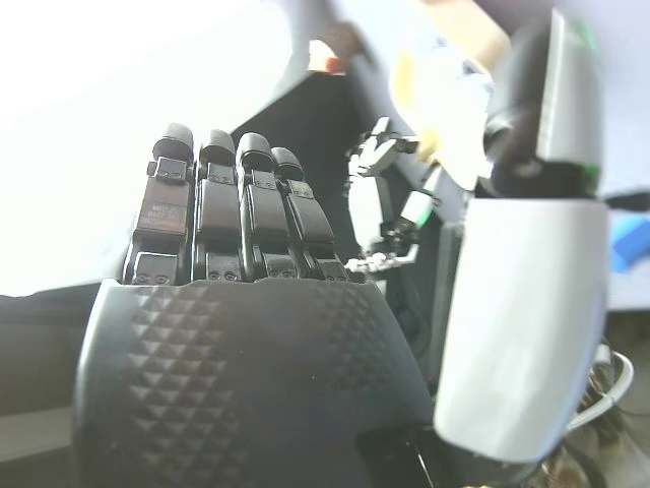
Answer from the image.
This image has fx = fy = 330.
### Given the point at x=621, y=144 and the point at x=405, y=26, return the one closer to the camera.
The point at x=621, y=144.

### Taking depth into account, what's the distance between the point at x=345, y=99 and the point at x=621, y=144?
64.2 cm.

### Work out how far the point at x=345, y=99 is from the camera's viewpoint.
76.7 cm.

